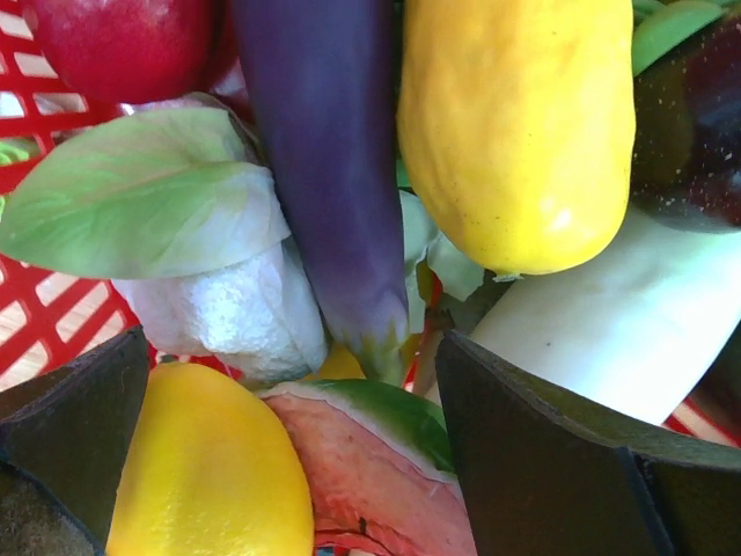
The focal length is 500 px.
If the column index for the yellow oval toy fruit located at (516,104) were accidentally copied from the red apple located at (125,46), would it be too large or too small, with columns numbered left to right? too small
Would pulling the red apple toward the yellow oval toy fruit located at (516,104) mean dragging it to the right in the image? yes
